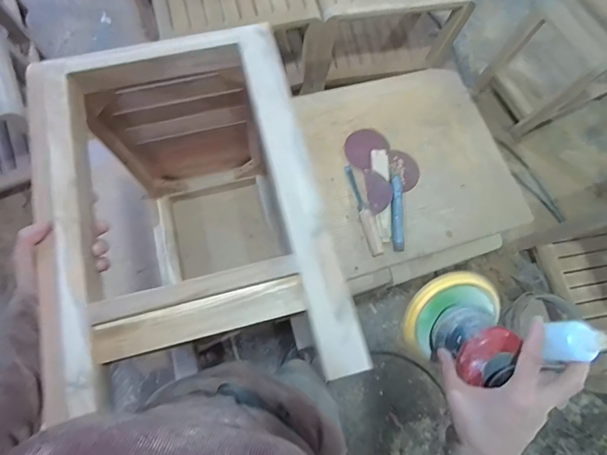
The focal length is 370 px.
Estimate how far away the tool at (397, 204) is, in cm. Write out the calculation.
Opposite edges: (397, 167), (397, 251)
Real size across the view ≈ 21.1 cm
Size in pixels = 251 - 167 = 84 px
Distance from the camera = focal length × real size / size in pixels = 370 × 21.1 / 84 = 92.9 cm
